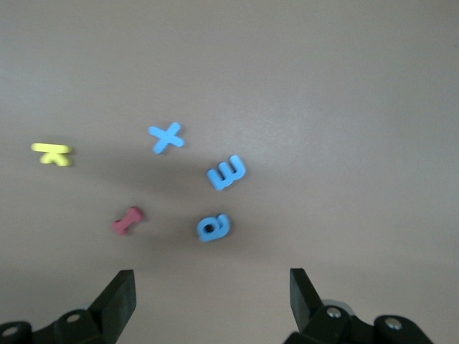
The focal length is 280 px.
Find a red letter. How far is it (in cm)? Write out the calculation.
Location: (128, 220)
Opposite edges: (116, 232), (141, 210)
Apparent span = √((141 - 116)² + (232 - 210)²) = 33 px
True span ≈ 3.5 cm
Depth = focal length × true span / apparent span = 280 × 3.5 / 33 = 29.7 cm
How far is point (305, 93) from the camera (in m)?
0.289
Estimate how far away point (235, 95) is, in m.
0.288
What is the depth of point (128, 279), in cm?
14.0
